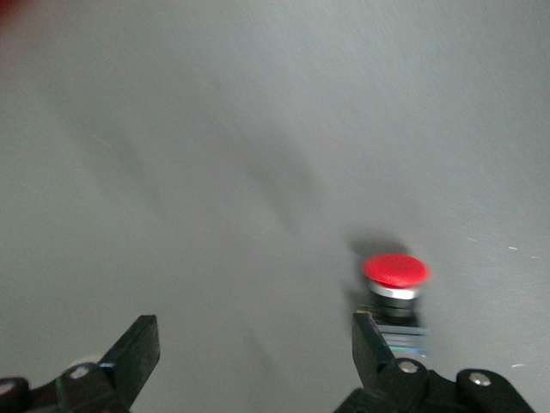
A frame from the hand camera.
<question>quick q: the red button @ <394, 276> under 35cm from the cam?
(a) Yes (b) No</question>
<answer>a</answer>
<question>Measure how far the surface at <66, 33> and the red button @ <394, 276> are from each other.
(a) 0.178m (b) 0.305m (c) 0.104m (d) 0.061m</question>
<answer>b</answer>
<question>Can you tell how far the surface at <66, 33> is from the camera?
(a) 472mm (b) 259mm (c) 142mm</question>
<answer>b</answer>
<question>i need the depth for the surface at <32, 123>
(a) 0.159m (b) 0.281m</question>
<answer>b</answer>
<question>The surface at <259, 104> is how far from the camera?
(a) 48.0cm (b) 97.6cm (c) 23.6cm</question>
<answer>c</answer>
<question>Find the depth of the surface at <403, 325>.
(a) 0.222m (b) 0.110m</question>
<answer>a</answer>
